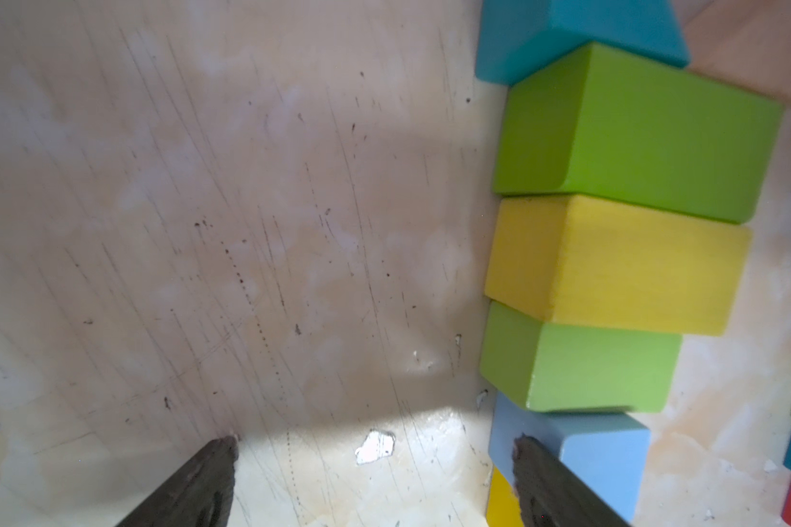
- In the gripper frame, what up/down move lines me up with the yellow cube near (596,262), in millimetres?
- Up 56 mm.
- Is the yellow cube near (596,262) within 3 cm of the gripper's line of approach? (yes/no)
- No.
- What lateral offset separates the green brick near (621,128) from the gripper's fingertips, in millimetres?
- Right 58 mm.
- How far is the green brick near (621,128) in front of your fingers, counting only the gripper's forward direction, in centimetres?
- Around 1.7 cm.
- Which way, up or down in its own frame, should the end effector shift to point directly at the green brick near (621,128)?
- Up.
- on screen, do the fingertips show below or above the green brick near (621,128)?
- Below.
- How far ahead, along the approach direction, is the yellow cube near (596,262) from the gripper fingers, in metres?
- Around 0.008 m.
